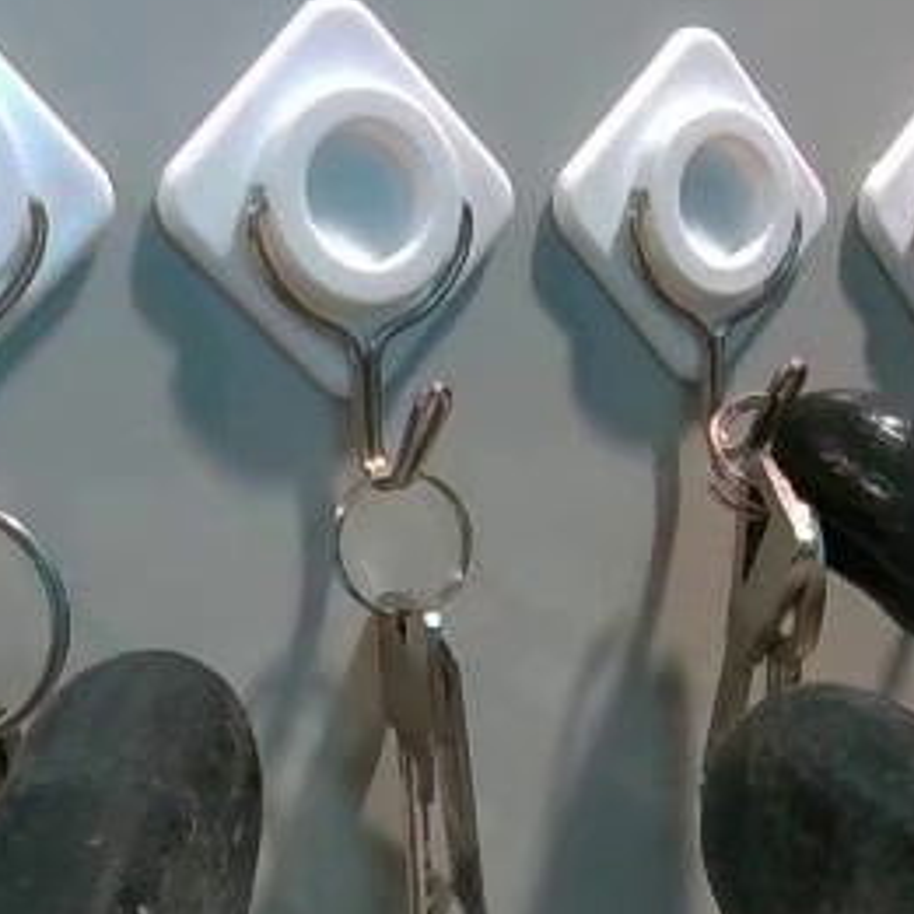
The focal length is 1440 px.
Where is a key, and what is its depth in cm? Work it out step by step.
Pixel: (421, 684)
Edge pixels: (413, 612), (448, 911)
Span in the image = √((448 − 413)² + (911 − 612)²) = 301 px
Real span ≈ 4.4 cm
Depth = focal length × real span ÷ span in the image = 1440 × 4.4 ÷ 301 = 21.0 cm
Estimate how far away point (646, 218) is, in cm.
20.3
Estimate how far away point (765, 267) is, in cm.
21.2
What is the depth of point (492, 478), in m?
0.202
